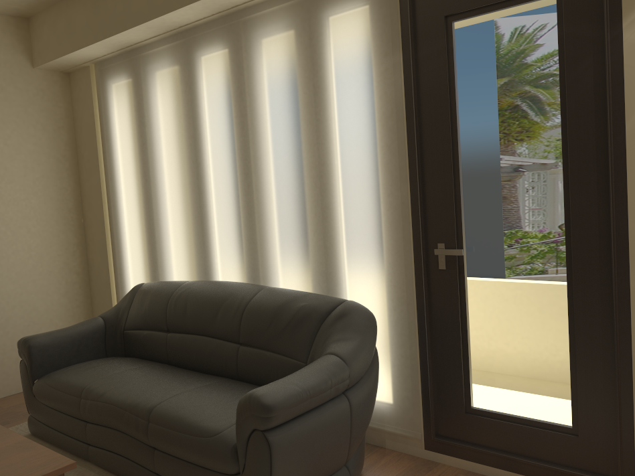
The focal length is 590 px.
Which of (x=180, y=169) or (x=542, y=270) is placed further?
(x=180, y=169)

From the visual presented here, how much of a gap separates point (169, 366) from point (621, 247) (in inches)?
101

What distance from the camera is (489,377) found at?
9.56ft

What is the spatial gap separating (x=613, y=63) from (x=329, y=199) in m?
1.57

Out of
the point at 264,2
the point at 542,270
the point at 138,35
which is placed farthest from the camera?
the point at 138,35

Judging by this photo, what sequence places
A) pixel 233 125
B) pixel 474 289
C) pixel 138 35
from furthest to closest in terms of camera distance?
1. pixel 138 35
2. pixel 233 125
3. pixel 474 289

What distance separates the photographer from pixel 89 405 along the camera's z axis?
3239mm

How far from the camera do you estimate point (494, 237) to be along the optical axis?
282 cm

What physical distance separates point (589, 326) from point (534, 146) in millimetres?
821

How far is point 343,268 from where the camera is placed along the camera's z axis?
3.34m

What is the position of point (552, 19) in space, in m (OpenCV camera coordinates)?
(1.01, -0.94, 2.55)

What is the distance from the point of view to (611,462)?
100 inches

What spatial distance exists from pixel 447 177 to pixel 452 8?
795 millimetres

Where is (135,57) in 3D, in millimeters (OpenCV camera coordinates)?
(-1349, -1341, 4408)

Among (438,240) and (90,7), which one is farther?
(90,7)

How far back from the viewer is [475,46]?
2784 millimetres

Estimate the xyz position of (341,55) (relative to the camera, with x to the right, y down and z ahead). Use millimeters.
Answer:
(128, -982, 3196)

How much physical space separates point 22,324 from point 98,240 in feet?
2.91

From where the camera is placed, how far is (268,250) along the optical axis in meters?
3.72

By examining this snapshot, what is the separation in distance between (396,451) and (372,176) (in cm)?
151

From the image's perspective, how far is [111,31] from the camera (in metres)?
4.08

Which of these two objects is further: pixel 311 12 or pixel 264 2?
pixel 264 2

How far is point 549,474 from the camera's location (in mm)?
2710
